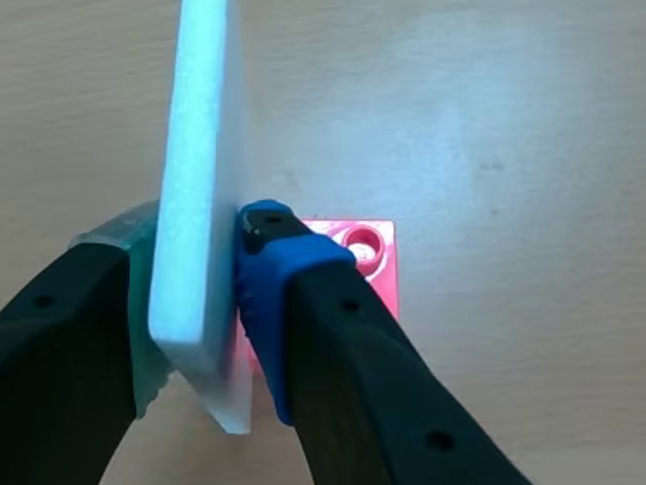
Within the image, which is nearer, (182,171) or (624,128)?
(182,171)

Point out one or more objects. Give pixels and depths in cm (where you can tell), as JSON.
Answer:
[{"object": "small pink-red block", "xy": [354, 251]}, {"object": "white foam card", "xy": [194, 163], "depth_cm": 9.1}]

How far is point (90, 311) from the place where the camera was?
0.299 ft

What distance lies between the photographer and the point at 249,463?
157mm

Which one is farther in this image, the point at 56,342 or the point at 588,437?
the point at 588,437

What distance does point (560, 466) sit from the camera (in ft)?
0.507

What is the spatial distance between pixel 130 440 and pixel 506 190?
11.1cm

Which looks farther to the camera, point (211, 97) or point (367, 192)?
point (367, 192)

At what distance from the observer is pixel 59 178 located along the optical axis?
178 mm

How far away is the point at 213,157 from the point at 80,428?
41 millimetres

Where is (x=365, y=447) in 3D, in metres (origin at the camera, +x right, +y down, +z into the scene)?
(0.004, 0.021, 0.071)

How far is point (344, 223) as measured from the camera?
0.155 metres

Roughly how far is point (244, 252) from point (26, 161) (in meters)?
0.098

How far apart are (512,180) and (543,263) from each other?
0.023 m

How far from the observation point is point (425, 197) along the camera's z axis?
174 mm

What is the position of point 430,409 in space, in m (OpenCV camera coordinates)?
(0.011, 0.017, 0.071)

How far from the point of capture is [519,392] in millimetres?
159

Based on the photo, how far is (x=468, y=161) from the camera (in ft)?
0.581
